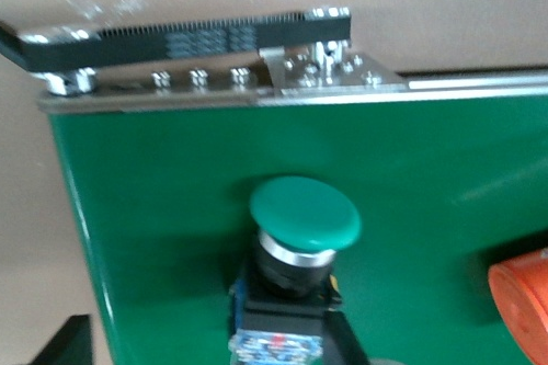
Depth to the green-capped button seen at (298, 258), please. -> 153mm.
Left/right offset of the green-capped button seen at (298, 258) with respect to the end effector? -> Right by 33mm.
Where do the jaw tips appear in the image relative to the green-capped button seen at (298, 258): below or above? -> Below.
